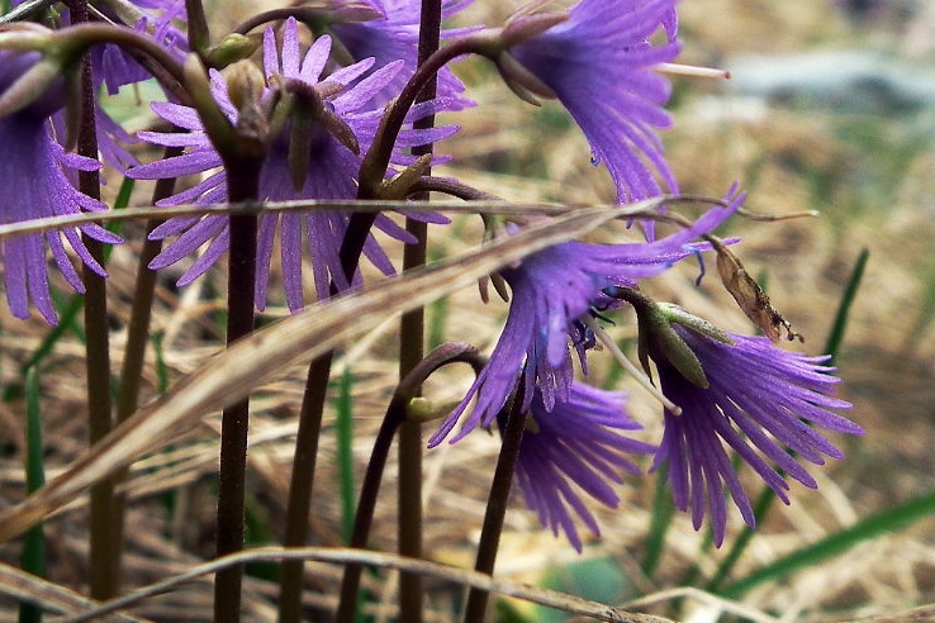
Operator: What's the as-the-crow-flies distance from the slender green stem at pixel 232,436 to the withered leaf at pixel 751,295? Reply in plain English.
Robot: They're about 41 millimeters apart.
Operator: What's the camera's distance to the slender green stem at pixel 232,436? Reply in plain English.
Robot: 87 millimeters.
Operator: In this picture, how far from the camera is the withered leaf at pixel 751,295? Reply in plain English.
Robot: Approximately 93 millimeters.
